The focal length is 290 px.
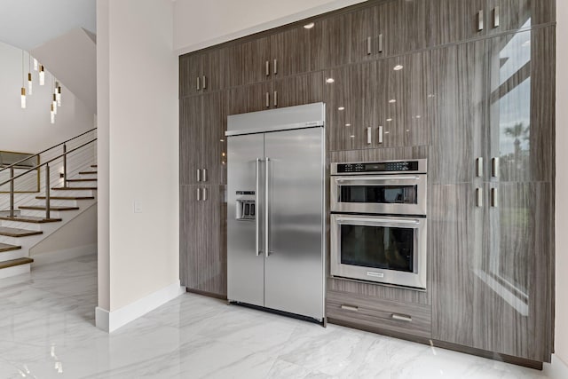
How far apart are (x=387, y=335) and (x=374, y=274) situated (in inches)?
21.3

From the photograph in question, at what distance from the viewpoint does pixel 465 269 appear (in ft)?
6.83

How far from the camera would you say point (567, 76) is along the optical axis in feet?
5.78

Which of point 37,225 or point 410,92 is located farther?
point 37,225

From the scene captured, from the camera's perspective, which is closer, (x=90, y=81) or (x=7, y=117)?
(x=90, y=81)

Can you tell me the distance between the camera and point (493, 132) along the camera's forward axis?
2.01 meters

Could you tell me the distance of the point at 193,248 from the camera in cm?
324

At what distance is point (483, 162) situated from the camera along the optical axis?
203cm

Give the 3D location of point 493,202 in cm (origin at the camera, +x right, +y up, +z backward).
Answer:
(146, -9, -200)

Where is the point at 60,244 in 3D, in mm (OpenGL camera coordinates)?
(-3800, -937, -4883)

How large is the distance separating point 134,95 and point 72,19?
216cm

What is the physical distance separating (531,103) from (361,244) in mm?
1518

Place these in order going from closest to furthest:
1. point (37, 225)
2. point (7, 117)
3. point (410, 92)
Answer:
point (410, 92) → point (37, 225) → point (7, 117)

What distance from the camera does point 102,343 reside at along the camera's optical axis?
89.8 inches

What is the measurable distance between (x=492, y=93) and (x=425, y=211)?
94cm

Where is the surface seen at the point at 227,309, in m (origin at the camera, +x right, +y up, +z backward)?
(-0.57, -1.22, -2.92)

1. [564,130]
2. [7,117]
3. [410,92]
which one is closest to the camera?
[564,130]

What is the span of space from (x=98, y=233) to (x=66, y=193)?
12.9 feet

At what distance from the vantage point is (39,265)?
14.9ft

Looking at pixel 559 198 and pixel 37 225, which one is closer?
pixel 559 198

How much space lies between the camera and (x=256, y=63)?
9.45 ft

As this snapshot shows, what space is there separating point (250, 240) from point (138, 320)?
1279 millimetres

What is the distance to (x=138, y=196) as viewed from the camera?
2.81 m
